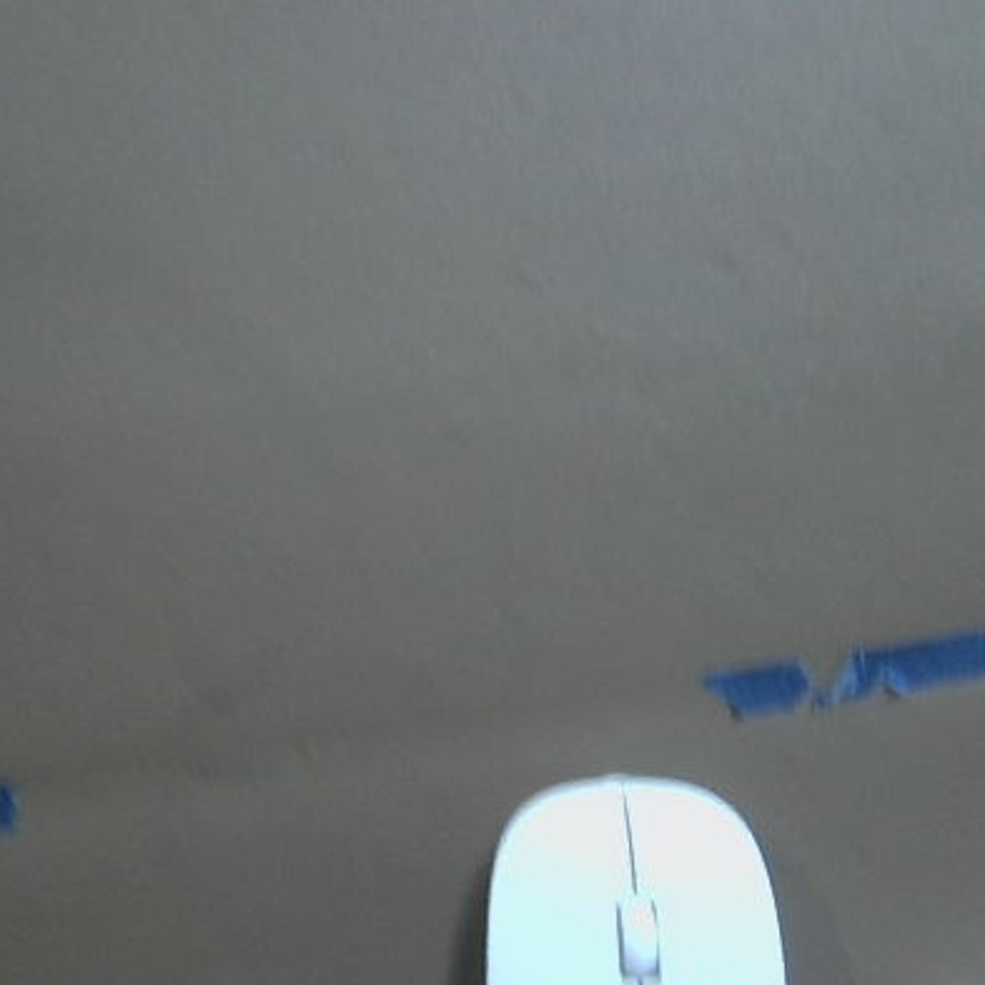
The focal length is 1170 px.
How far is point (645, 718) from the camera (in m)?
0.24
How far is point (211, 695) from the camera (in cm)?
24.0
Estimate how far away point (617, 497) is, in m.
0.24
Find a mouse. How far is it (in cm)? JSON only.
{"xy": [632, 931], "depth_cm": 22.1}
